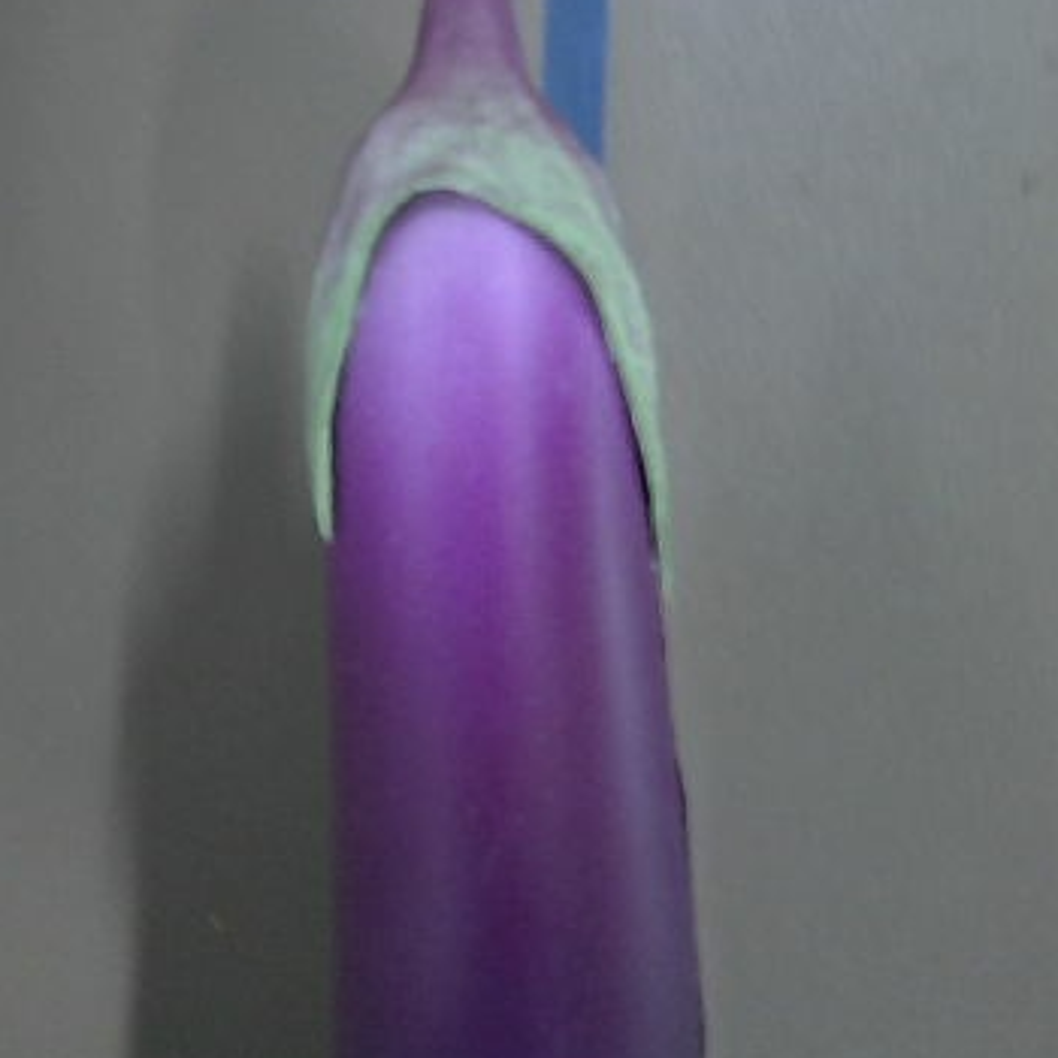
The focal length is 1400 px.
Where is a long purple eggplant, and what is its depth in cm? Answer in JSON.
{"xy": [518, 1020], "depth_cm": 11.1}
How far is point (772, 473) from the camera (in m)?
0.21
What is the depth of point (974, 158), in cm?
21.8
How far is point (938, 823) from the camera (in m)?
0.20
